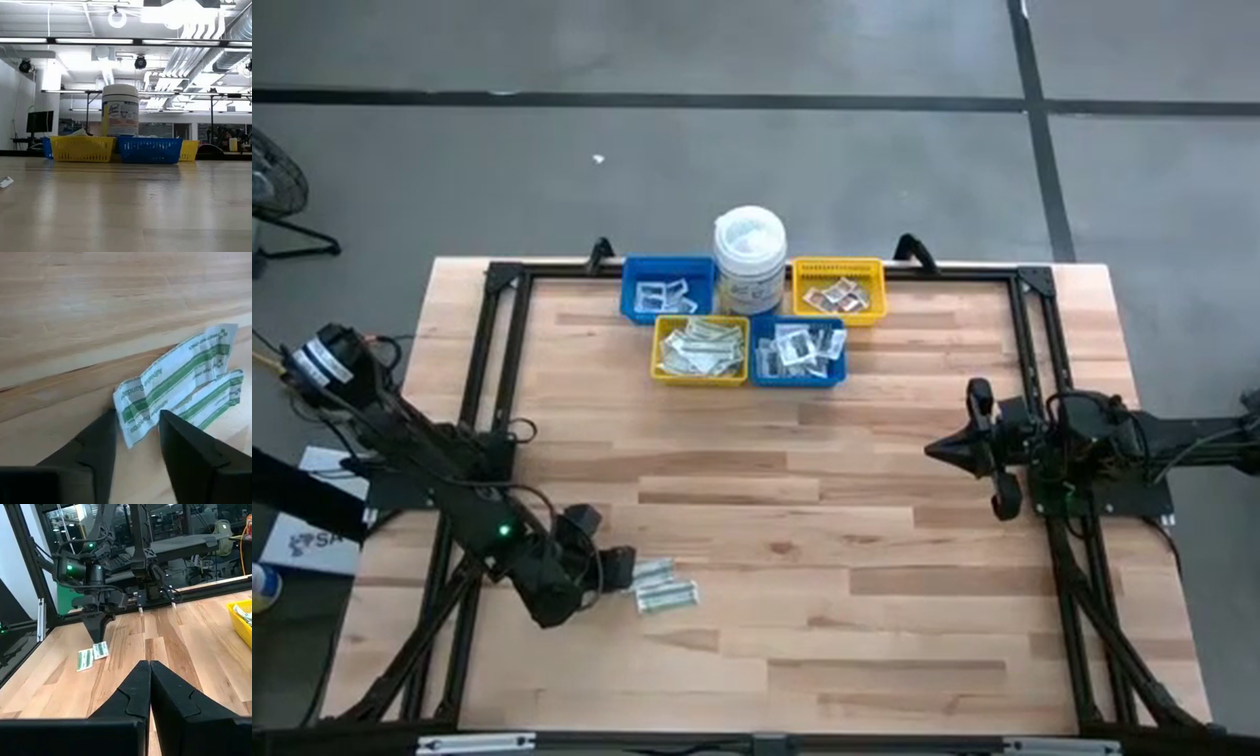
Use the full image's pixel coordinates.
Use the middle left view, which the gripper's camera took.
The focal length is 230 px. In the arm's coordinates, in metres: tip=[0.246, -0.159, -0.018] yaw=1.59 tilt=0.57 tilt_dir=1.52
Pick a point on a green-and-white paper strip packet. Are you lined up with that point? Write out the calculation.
Green-and-white paper strip packet: pixel (175, 380)
Where the gripper would land: (133, 416)
Error right in the picture ≈ 0.028 m
Error up in the picture ≈ 0.012 m
Picture right, in the arm's axes = (cos(yaw), sin(yaw)) = (cos(1.59), sin(1.59)) = (-0.019, 1.000)
Picture up, in the arm's axes = (-sin(yaw), cos(yaw)) = (-1.000, -0.019)
Move = error right × picture right + error up × picture up = 0.028 × (-0.019, 1.000) + 0.012 × (-1.000, -0.019) = (-0.013, 0.028) m
New position = tip + move = (0.246, -0.159) + (-0.013, 0.028) = (0.233, -0.131) m
Length of the move = √((-0.013)² + 0.028²) = 0.031 m
Lined up (within 0.02 m)? 0.031 ≥ 0.02, so no
